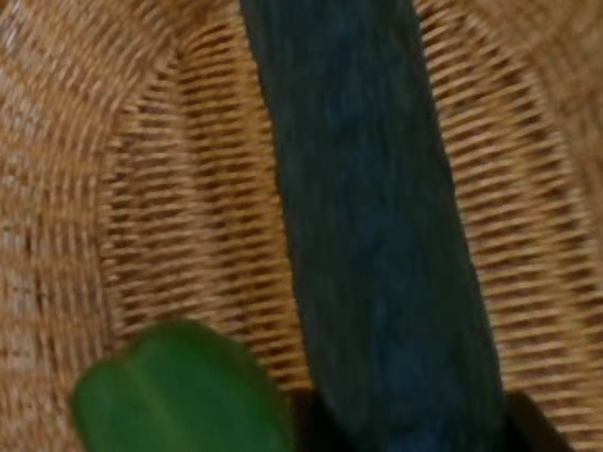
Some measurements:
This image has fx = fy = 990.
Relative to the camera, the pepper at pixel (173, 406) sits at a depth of 29.8 cm.
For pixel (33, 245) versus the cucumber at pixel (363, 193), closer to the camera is the cucumber at pixel (363, 193).
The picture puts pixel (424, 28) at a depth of 38.7 cm.
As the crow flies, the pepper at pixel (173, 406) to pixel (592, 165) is 16.8 cm.
